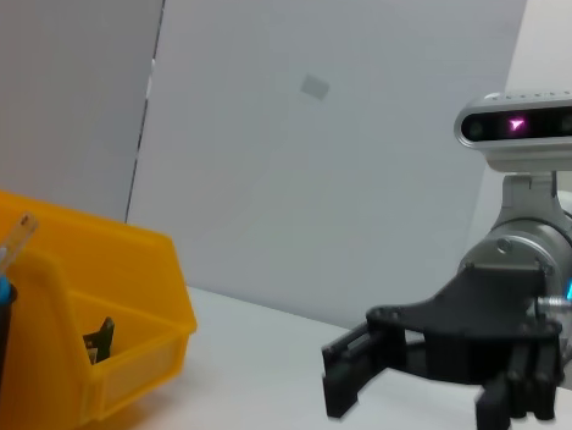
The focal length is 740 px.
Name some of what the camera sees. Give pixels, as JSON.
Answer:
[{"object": "clear ruler", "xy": [7, 253]}]

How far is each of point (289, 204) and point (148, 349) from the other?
16.57 inches

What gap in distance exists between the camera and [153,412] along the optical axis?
20.91 inches

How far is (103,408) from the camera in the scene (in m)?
0.436

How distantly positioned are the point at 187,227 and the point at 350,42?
11.45 inches

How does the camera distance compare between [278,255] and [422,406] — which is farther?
[278,255]

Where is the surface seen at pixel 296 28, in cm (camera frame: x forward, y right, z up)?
(85.0, 1.2, 21.1)

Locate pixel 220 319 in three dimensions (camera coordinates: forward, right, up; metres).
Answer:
(0.799, -0.071, -0.113)

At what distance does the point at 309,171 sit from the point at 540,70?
5.777 feet

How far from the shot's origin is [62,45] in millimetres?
692

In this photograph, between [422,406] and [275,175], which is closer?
[422,406]

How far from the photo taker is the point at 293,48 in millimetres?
853

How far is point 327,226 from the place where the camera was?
2.851ft

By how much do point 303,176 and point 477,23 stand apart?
9.85 inches

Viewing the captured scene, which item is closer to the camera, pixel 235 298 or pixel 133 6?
pixel 133 6

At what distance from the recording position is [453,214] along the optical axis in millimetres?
841

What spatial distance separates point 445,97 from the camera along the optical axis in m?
0.829

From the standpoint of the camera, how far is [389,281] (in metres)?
0.862
